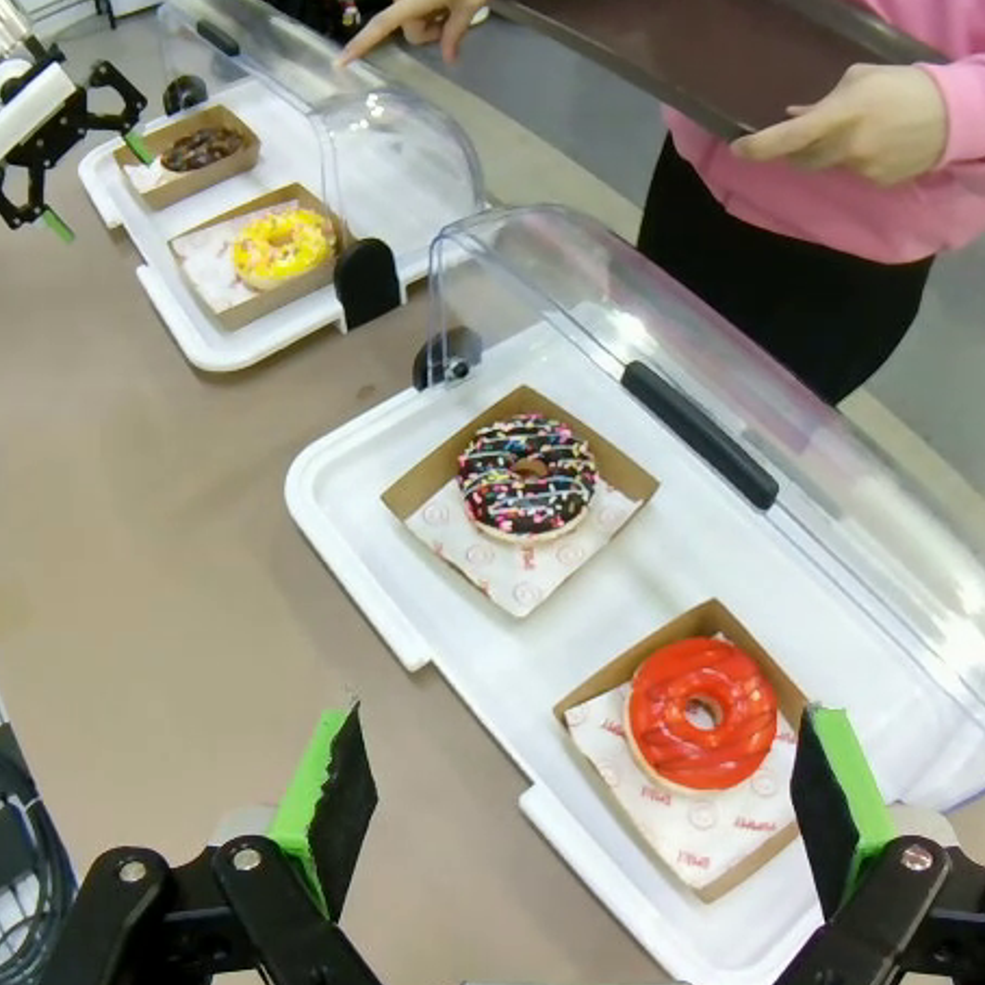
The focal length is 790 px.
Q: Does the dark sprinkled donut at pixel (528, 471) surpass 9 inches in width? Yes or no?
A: No
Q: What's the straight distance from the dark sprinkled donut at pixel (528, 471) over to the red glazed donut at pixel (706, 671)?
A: Just about 0.175 metres.
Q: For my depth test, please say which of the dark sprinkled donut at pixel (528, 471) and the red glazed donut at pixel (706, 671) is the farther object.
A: It's the dark sprinkled donut.
